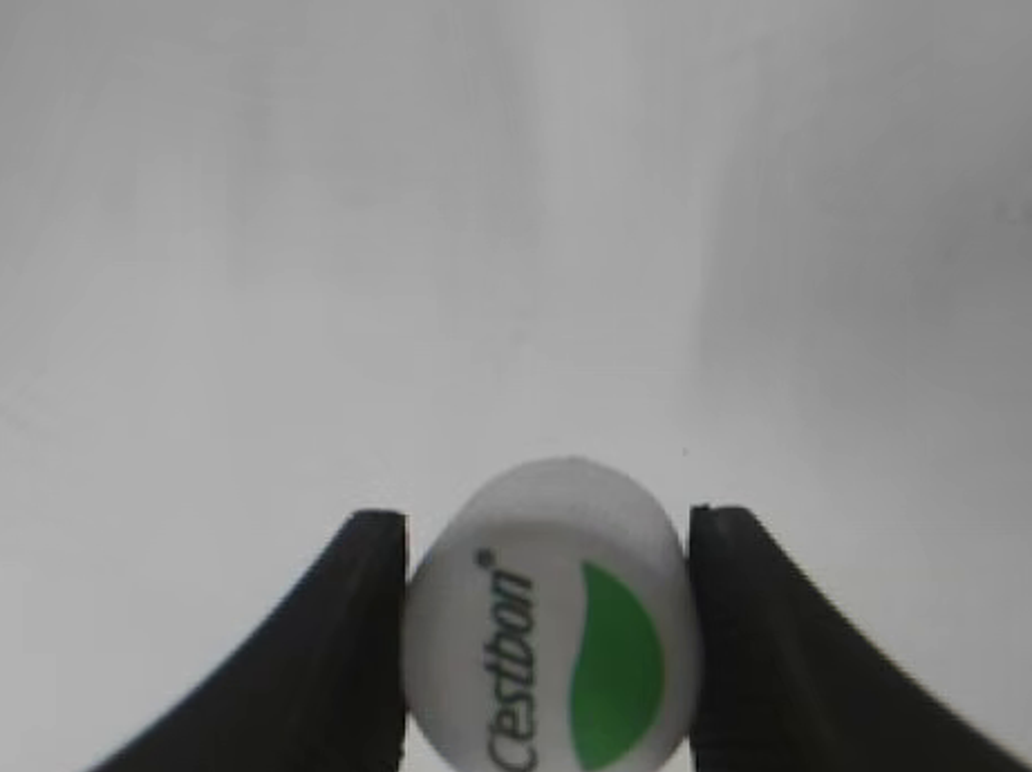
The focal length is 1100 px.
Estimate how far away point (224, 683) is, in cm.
8.4
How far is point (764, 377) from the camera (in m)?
0.152
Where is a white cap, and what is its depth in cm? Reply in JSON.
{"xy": [549, 616], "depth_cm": 10.0}
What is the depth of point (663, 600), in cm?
10.0
